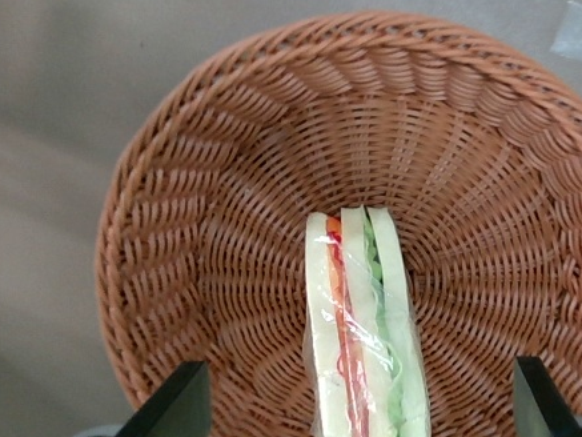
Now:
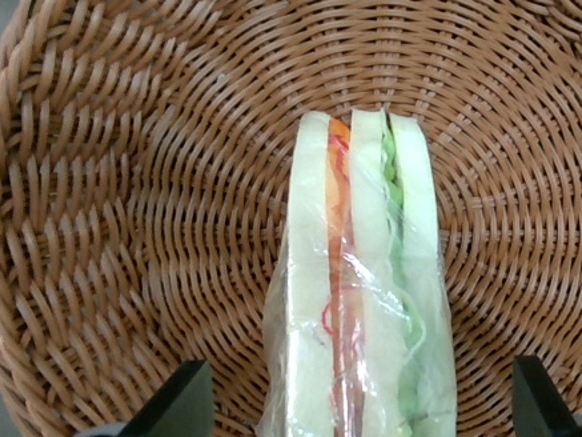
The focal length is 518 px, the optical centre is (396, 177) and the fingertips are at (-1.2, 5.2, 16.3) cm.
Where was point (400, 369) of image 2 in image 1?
[387, 394]
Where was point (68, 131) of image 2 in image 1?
[153, 251]
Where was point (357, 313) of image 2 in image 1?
[359, 358]
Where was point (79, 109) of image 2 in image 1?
[157, 235]
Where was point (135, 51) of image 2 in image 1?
[186, 187]
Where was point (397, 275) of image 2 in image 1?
[381, 330]
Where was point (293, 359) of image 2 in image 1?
[322, 395]
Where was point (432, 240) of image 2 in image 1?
[404, 301]
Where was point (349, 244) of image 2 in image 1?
[349, 312]
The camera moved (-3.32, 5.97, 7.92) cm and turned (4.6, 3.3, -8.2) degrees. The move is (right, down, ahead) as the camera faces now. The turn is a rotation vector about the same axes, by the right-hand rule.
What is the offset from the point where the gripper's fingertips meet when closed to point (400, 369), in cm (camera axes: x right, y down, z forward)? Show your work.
Same point in image 1: (387, 394)
Lens distortion: small
With the camera's turn undone = (387, 394) rotated by (-4.6, -3.3, 8.2) degrees = (321, 440)
Shift in x = 321 - 400 = -79 px
Pixels from centre = 321 - 396 = -75 px
Depth = (focal length × move right - pixels from centre × move ahead) / shift = (518 × (-3.32) - (-75) × 7.92) / (-79) = (-1719.76 - (-594)) / (-79) = -1125.76 / (-79) = 14.3 cm
Right of the camera = (x - centre x) × depth / focal length = (400 - 396) × 14.3 / 518 = 0.1 cm
Down from the camera = (y - centre y) × depth / focal length = (369 - 177) × 14.3 / 518 = 5.3 cm
From the fingertips = (right, down, depth) - fingertips = (0.1, 5.3, 14.3) - (-1.2, 5.2, 16.3) = (1.3, 0.1, -2.0) cm
Between the fingers? yes
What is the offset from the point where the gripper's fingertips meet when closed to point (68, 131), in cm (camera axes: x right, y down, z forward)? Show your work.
Same point in image 1: (153, 251)
Lens distortion: small
With the camera's turn undone = (153, 251) rotated by (-4.6, -3.3, 8.2) degrees = (101, 257)
Shift in y = 257 - 131 = 126 px
Pixels from centre = 257 - 177 = 80 px
Depth = (focal length × move down - pixels from centre × move ahead) / shift = (518 × 5.97 - 80 × 7.92) / 126 = (3092.46 - 633.6) / 126 = 2458.86 / 126 = 19.5 cm
Right of the camera ≈ -12.5 cm
Down from the camera ≈ -1.7 cm
From the fingertips = (right, down, depth) - fingertips = (-12.5, -1.7, 19.5) - (-1.2, 5.2, 16.3) = (-11.3, -6.9, 3.2) cm
Between the fingers? no
